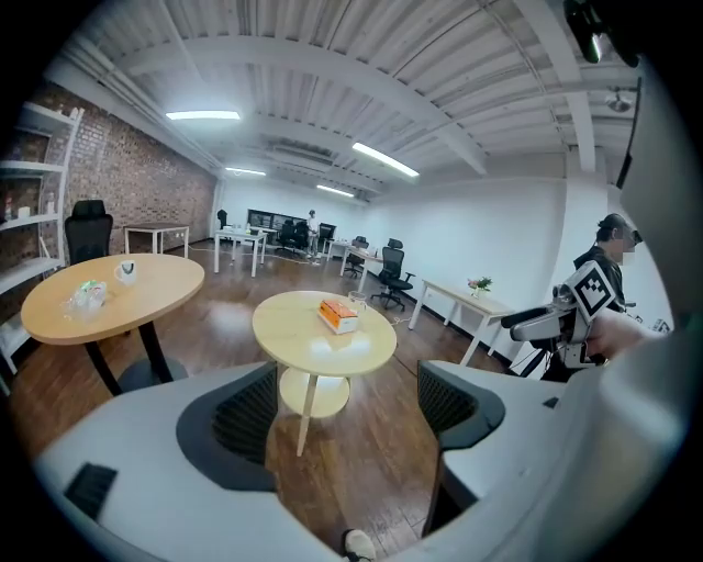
Operator: Give me the range from the camera to the spot at pixel (454, 237). Give it in cm. Roughly is fine.
Robot: 271
Operator: What depth does the camera see the spot at pixel (342, 145) at, in cm? Roughly is fine.
Robot: 267
Operator: How far off is the spot at pixel (366, 409) from whoever took this picture, in cm? Roughly is fine.
Robot: 97
